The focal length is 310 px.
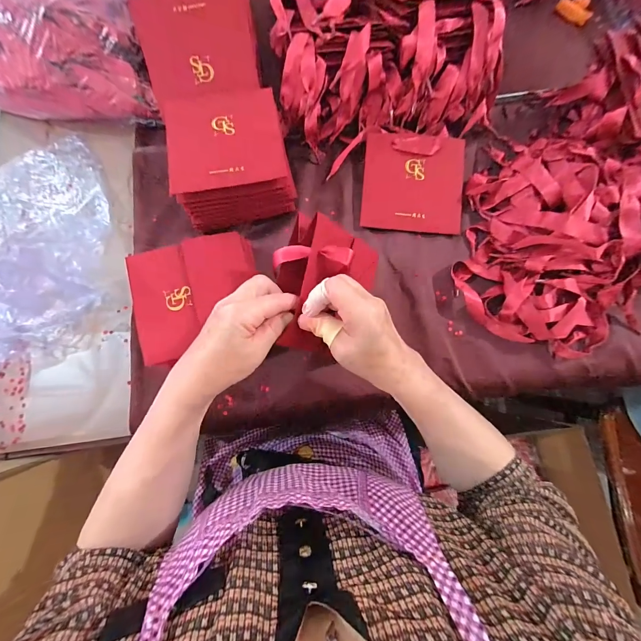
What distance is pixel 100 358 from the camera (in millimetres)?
402

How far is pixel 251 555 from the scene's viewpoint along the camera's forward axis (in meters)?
0.225

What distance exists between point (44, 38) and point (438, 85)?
0.507 metres

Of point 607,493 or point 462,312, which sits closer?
point 462,312

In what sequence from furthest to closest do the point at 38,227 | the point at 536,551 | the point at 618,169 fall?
the point at 38,227
the point at 618,169
the point at 536,551

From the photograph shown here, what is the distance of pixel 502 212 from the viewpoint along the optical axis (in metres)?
0.418

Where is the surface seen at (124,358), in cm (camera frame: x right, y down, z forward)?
(-25.6, 4.9, 40.1)

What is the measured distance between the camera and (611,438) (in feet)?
2.312

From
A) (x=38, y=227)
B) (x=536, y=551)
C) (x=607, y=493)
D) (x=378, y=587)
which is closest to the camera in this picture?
(x=378, y=587)

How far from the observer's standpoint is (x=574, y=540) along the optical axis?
26.7 centimetres

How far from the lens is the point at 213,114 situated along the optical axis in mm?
391

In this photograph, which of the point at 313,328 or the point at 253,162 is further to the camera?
the point at 253,162

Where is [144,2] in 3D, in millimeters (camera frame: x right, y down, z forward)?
(-230, -414, 400)

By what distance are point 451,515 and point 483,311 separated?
0.240 m

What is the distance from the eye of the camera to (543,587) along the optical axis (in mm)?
211

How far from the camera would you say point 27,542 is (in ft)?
1.244

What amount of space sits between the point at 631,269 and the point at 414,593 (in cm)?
44.3

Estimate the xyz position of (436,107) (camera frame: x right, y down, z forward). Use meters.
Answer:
(0.168, -0.307, 0.442)

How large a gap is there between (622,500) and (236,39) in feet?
3.742

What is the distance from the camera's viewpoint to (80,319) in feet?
1.330

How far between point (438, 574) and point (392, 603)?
0.041 m

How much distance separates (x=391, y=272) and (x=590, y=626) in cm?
35.2
